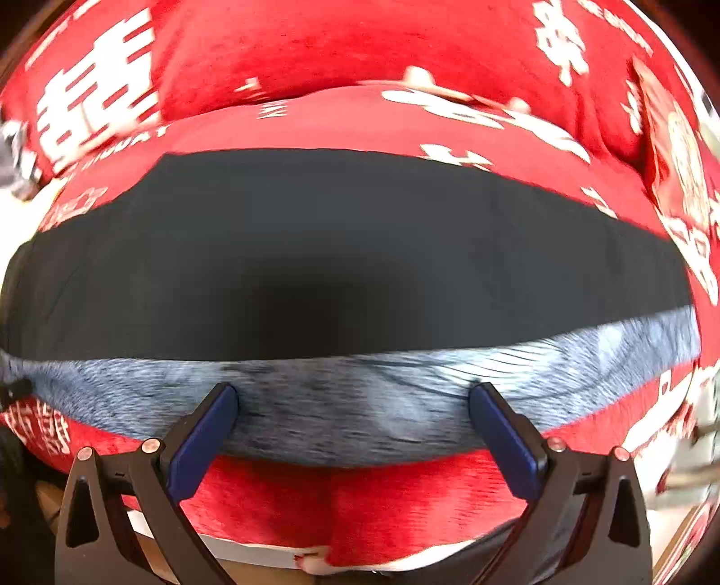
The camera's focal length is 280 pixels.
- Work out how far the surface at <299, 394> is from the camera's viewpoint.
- Roughly 0.113 meters.
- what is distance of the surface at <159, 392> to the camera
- About 0.108 meters from the camera.
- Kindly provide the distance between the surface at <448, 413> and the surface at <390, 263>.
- About 0.076 meters, straight-line.
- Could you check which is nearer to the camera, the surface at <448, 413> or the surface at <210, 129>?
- Pretty sure it's the surface at <448, 413>.
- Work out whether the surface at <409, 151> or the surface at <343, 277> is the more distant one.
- The surface at <409, 151>, it's more distant.
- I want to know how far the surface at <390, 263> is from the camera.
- Maybe 0.134 meters.
